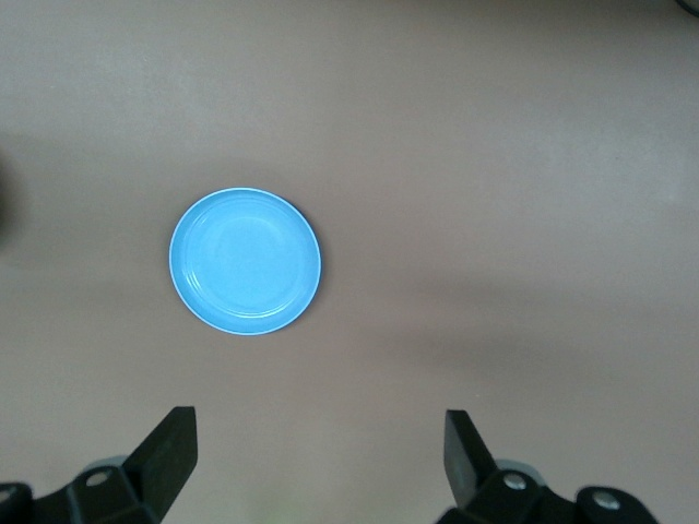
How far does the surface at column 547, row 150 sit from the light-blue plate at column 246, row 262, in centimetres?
It's about 42.6 cm.

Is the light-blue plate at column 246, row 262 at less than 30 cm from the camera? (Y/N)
N.

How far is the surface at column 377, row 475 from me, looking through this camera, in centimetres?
63.6 cm from the camera.

